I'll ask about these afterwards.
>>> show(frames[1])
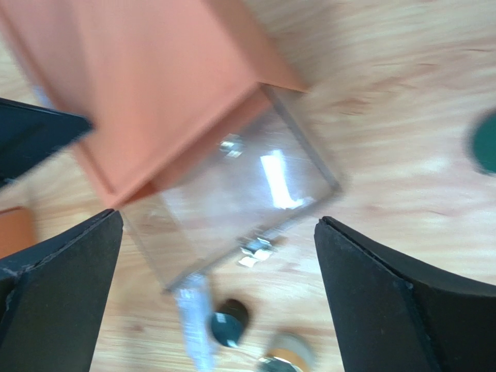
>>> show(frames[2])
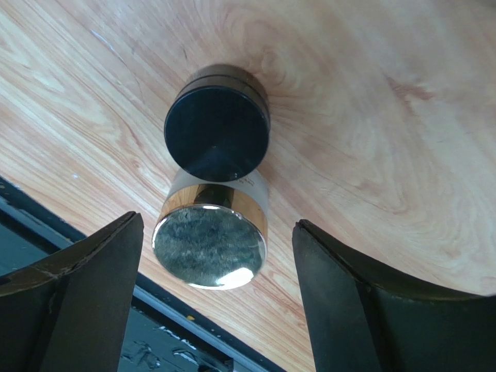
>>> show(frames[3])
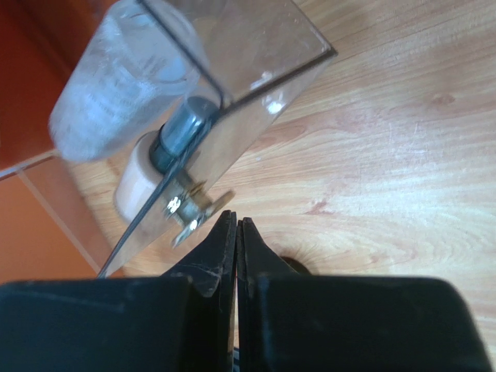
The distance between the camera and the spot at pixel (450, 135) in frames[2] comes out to 17.0 cm.
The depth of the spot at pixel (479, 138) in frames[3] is 16.8 cm.
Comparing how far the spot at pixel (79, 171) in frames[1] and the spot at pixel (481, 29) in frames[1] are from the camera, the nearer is the spot at pixel (481, 29) in frames[1].
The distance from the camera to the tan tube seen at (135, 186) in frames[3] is 16.1 cm.
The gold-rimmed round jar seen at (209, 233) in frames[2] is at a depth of 15.1 cm.
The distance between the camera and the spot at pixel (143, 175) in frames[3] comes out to 15.3 cm.
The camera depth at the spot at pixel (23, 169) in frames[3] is 47.6 cm.
